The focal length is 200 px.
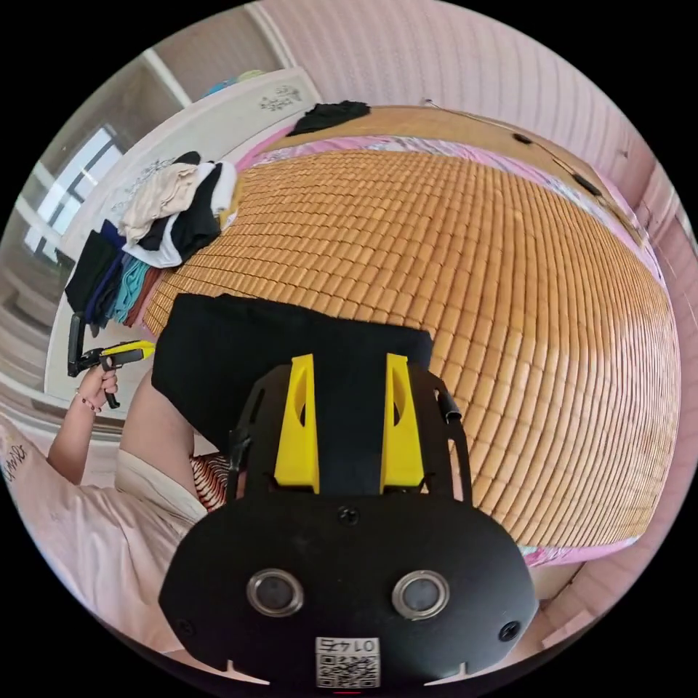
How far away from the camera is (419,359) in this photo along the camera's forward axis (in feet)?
0.841

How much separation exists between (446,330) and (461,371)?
2.43 inches

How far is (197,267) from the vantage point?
1.661ft

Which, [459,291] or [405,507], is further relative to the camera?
[459,291]

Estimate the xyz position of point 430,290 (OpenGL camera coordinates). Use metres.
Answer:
(0.126, 0.099, -0.288)

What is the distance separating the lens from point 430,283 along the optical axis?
29.1cm

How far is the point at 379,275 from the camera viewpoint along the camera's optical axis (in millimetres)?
319

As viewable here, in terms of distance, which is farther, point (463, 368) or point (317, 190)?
point (317, 190)

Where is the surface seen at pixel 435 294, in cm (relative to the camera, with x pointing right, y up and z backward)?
(13.4, 9.1, -28.4)

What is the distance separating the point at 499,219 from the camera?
29.2 centimetres

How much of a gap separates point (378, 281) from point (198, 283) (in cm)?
51.2

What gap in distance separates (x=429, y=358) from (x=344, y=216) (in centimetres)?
35.4

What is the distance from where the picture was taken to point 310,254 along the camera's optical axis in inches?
14.84

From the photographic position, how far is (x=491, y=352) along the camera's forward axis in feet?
0.786

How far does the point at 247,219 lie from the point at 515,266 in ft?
2.286

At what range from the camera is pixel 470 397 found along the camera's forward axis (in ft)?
0.769

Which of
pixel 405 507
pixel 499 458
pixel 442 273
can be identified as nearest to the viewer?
pixel 405 507

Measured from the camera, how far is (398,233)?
1.114 feet

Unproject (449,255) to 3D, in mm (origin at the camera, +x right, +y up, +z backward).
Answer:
(173, 169, -296)

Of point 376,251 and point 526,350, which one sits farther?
point 376,251

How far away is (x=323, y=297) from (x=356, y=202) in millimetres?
268

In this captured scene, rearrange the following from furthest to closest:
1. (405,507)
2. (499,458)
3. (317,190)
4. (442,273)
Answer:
(317,190), (442,273), (499,458), (405,507)

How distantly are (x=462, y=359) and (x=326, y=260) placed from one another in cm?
29.0
